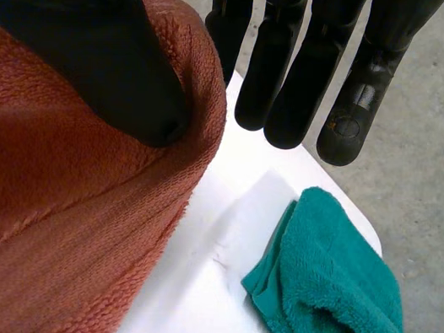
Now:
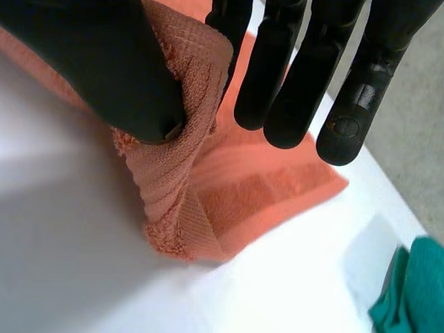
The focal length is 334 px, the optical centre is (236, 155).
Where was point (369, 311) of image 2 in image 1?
[242, 280]
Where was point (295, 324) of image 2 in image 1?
[130, 324]
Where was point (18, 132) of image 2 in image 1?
out of view
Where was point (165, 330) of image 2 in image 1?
out of view
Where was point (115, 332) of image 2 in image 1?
out of view
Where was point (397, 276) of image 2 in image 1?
[278, 236]
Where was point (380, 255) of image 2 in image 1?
[266, 215]
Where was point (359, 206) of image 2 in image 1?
[245, 167]
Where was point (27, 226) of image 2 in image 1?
out of view
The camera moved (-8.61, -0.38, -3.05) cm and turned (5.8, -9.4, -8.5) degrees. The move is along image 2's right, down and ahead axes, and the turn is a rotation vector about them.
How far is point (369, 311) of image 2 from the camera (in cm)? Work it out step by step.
Same point in image 1: (242, 280)
Lens distortion: small
Without the rotation = (242, 280) rotated by (-5.8, 9.4, 8.5) degrees = (276, 326)
Disparity in x = 276 - 369 = -93 px
Pixels from centre = 276 - 236 = 40 px
Depth = (focal length × move right - pixels from centre × move ahead) / disparity = (334 × (-8.61) - 40 × (-3.05)) / (-93) = (-2875.74 - (-122)) / (-93) = -2753.74 / (-93) = 29.6 cm
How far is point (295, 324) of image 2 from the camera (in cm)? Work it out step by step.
Same point in image 1: (130, 324)
Lens distortion: small
Without the rotation = (130, 324) rotated by (-5.8, 9.4, 8.5) degrees = (157, 346)
Disparity in x = 157 - 295 = -138 px
Pixels from centre = 157 - 236 = -79 px
Depth = (focal length × move right - pixels from centre × move ahead) / disparity = (334 × (-8.61) - (-79) × (-3.05)) / (-138) = (-2875.74 - 240.95) / (-138) = -3116.69 / (-138) = 22.6 cm
